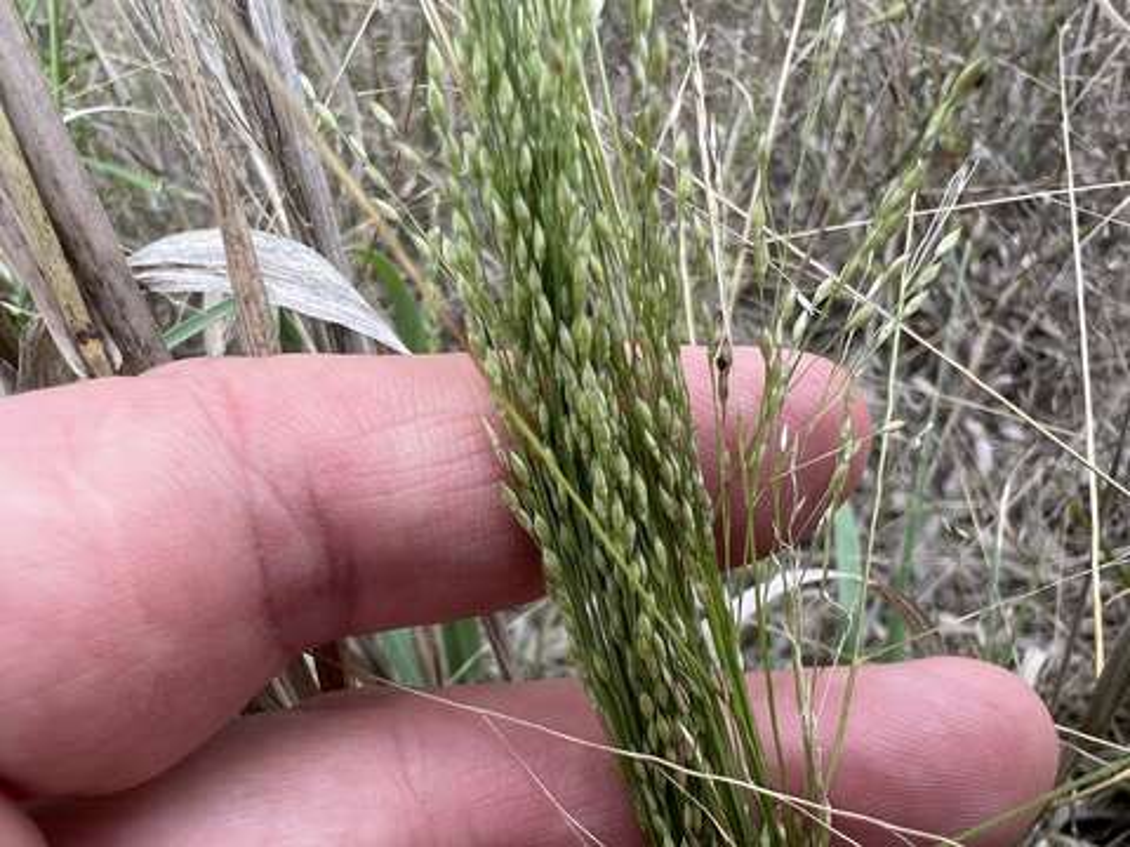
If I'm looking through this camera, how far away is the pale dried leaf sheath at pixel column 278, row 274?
22.3 centimetres
